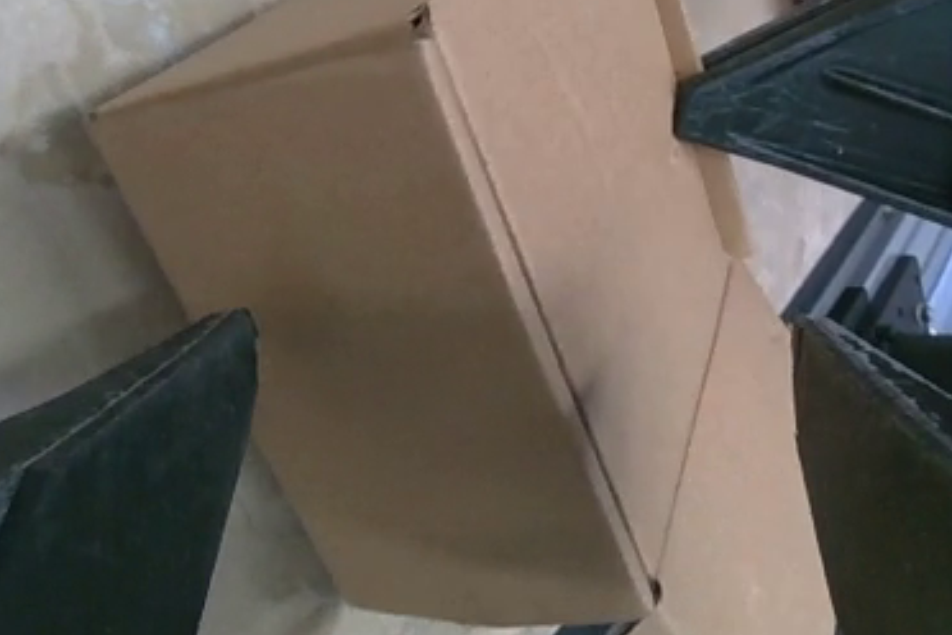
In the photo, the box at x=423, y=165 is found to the left of the gripper.
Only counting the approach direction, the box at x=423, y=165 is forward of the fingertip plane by 0.3 in.
